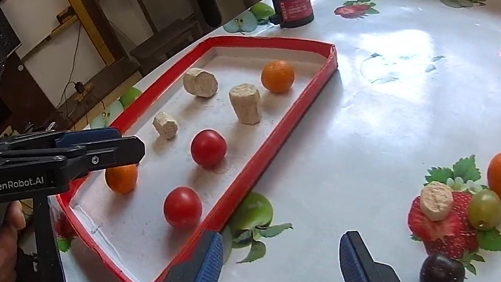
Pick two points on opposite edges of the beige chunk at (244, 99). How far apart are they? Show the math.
Actual span ≈ 3.9 cm
Edge pixels: (244, 83), (245, 123)
Span in the image = √((245 - 244)² + (123 - 83)²) = 40 px
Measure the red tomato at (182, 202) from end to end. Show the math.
Actual span ≈ 3.2 cm
Edge pixels: (182, 186), (182, 227)
Span in the image = 227 - 186 = 41 px
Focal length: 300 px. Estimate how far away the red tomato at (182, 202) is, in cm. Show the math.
Depth = focal length × actual span / span in the image = 300 × 3.2 / 41 = 23.4 cm
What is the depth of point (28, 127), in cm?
139.3
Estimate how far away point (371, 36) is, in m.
0.352
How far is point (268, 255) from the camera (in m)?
0.200
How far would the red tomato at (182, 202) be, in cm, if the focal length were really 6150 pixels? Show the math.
Depth = focal length × actual span / span in the image = 6150 × 3.2 / 41 = 480.0 cm
